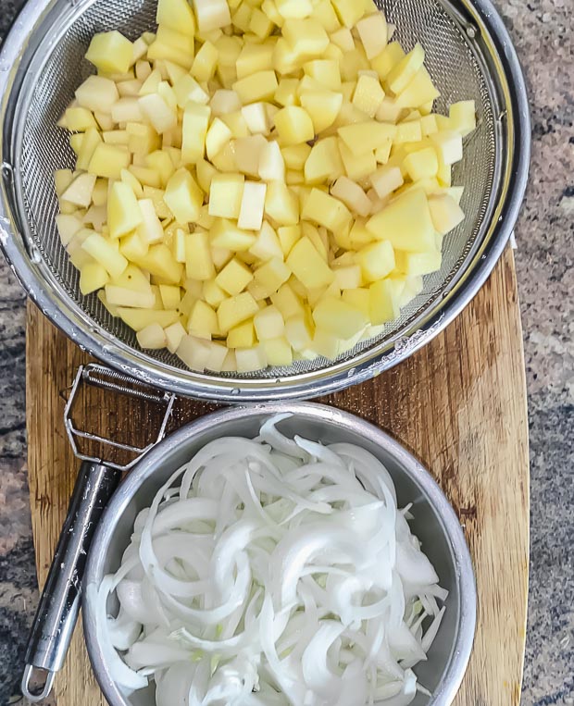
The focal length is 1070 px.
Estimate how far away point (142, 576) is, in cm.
52.4
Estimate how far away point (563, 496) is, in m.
0.620
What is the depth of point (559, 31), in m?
0.620
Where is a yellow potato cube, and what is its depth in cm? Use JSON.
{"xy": [405, 223], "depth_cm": 49.5}
